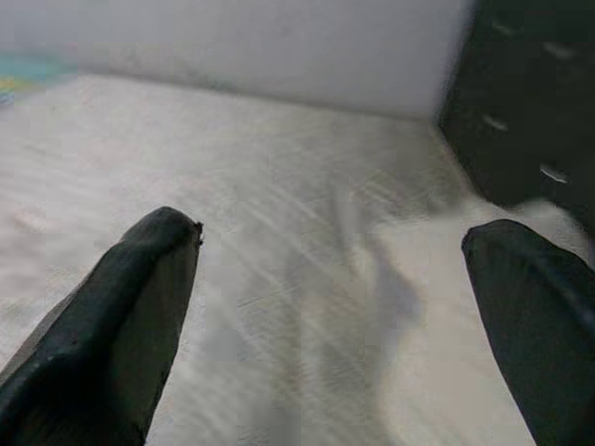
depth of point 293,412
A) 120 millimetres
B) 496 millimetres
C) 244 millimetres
B

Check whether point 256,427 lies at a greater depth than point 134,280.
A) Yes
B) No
A

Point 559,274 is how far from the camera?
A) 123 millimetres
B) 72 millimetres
B

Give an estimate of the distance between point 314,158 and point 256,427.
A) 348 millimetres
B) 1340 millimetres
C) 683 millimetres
C

